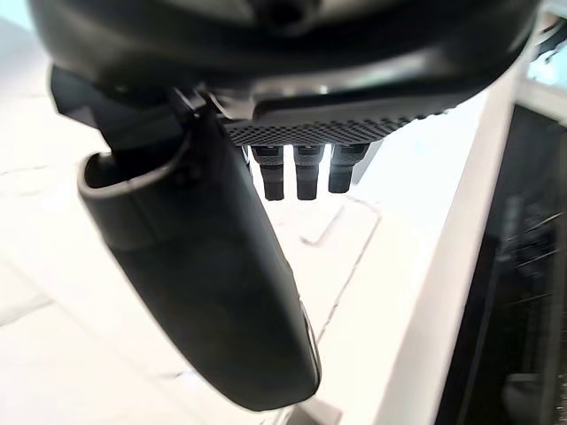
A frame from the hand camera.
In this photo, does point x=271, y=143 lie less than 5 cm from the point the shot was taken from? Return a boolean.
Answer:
False
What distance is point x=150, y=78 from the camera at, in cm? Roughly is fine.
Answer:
5 cm
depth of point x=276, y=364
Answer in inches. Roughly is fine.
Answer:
3 in
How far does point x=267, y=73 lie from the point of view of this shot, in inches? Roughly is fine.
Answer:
2 in
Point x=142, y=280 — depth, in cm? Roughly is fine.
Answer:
6 cm
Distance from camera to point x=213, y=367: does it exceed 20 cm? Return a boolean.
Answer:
False
